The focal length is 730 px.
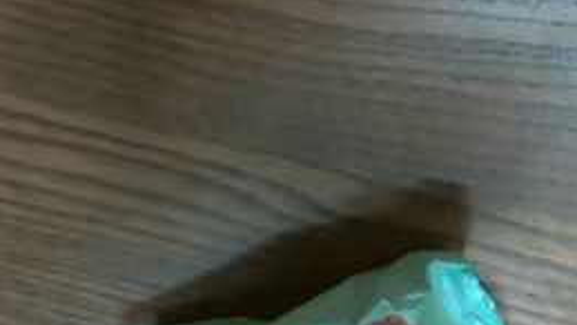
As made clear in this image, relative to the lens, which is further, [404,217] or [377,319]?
[404,217]

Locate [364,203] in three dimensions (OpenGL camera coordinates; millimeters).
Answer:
(23, -12, -215)

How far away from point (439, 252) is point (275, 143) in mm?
57

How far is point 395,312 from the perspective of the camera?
0.19m

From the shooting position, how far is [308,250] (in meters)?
0.22

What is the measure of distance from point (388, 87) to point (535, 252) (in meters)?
0.07

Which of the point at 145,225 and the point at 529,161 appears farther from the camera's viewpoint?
the point at 145,225

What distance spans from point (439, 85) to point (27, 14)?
116 millimetres

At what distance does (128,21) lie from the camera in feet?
0.69

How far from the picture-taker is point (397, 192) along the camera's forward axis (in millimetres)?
212

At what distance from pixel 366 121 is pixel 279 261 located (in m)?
0.05

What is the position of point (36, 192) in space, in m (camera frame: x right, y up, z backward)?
(-0.075, -0.010, -0.230)

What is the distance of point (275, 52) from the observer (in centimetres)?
20.6

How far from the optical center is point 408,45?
0.20m

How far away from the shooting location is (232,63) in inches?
8.22

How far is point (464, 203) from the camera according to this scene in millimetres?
210

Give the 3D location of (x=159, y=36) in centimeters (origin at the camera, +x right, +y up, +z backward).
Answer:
(-3.5, 3.5, -21.0)

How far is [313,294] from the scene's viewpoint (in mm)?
226

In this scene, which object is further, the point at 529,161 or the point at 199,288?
the point at 199,288
